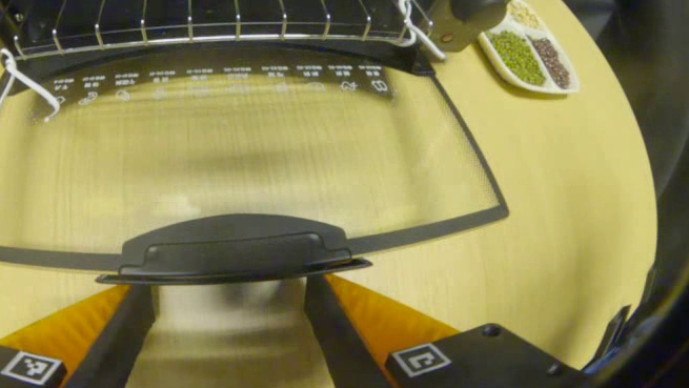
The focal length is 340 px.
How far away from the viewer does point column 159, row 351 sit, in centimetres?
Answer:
14
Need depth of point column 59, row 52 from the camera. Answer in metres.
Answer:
0.12
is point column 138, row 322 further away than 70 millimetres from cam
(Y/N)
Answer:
Y
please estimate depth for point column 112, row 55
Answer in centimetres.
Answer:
14
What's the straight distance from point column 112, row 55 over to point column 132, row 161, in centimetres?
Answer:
8
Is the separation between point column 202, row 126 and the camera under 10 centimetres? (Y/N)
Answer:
N
